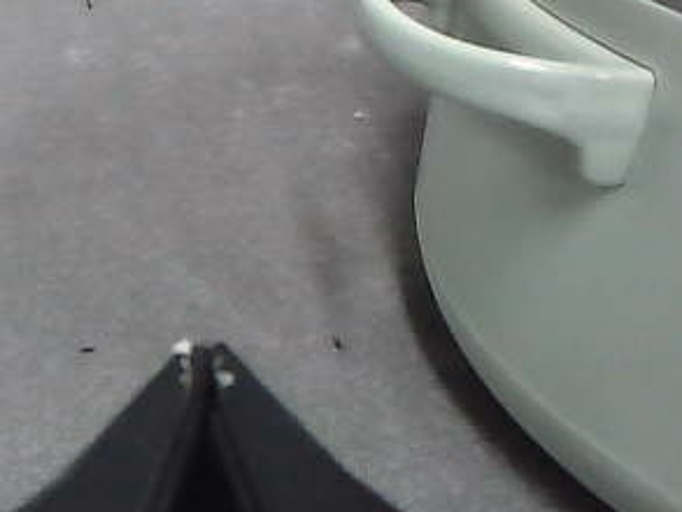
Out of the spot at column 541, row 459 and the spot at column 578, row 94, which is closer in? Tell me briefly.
The spot at column 578, row 94 sits closer.
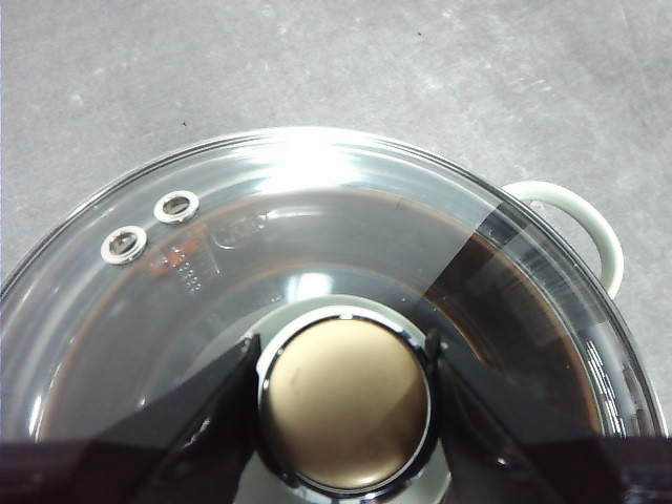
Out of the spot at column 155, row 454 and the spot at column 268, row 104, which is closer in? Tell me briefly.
The spot at column 155, row 454 sits closer.
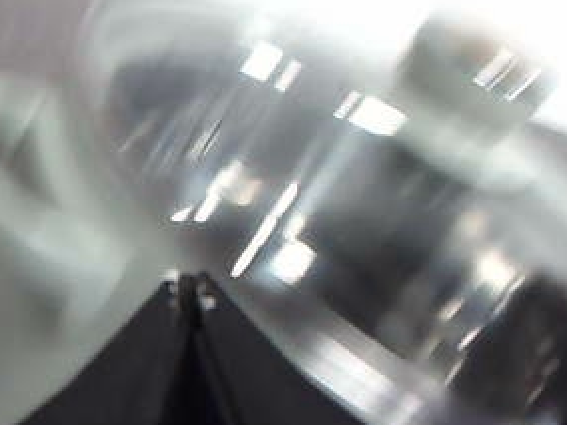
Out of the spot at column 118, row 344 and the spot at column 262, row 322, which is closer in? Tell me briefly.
The spot at column 118, row 344 sits closer.
